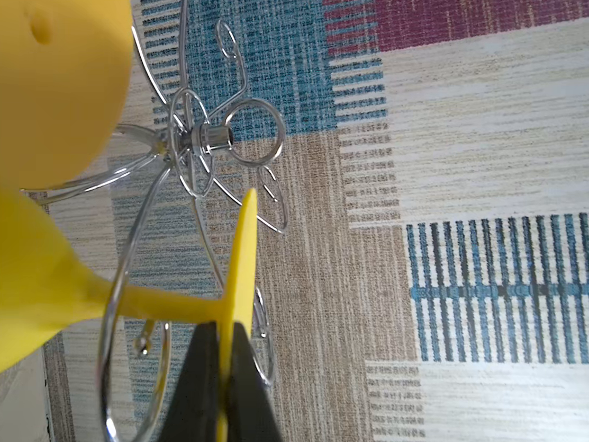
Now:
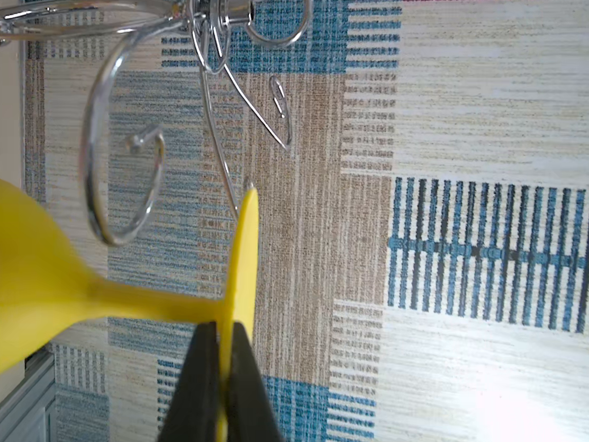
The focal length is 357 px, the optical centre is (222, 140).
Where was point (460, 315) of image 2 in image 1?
[500, 361]
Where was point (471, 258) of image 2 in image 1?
[499, 298]
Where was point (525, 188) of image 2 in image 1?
[540, 218]
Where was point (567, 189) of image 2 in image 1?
[582, 214]
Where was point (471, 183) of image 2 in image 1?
[484, 221]
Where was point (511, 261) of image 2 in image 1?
[541, 296]
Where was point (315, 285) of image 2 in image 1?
[343, 349]
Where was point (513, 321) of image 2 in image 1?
[557, 361]
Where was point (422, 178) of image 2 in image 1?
[433, 222]
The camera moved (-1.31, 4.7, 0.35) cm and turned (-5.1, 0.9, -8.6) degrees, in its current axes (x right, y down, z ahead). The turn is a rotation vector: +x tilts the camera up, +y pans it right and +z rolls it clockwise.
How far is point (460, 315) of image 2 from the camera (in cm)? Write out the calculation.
In image 1: (500, 361)
Lens distortion: small, but non-square pixels can throw off triangulation
Estimated depth ≈ 44.3 cm
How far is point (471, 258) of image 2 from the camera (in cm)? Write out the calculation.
In image 1: (499, 298)
Lens distortion: small, but non-square pixels can throw off triangulation
Estimated depth ≈ 43.5 cm
